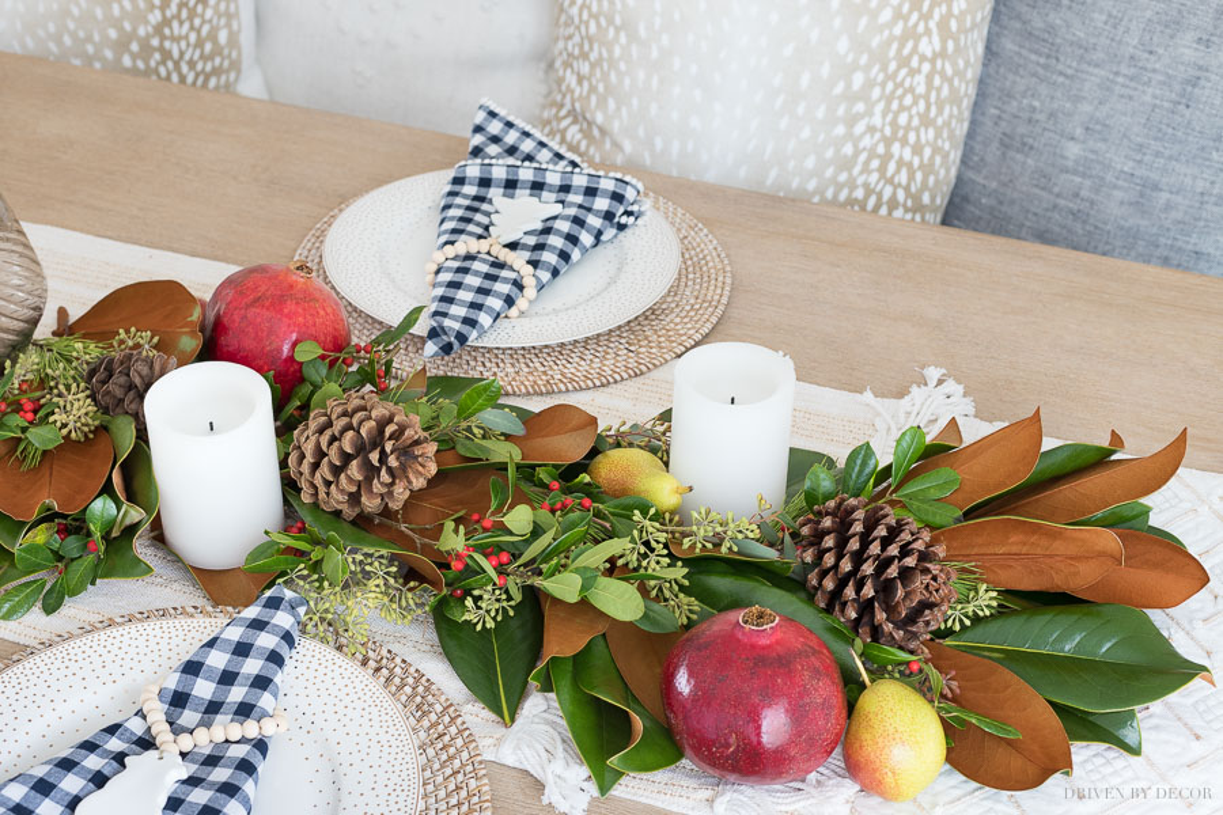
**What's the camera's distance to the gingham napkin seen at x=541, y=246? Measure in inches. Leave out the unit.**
50.9

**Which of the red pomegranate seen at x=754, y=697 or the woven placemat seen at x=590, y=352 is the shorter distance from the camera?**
red pomegranate

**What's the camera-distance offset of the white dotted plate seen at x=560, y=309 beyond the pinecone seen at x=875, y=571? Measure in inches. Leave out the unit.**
12.4

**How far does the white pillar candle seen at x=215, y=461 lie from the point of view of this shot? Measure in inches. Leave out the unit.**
38.4

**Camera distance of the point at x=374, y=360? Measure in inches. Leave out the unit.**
43.6

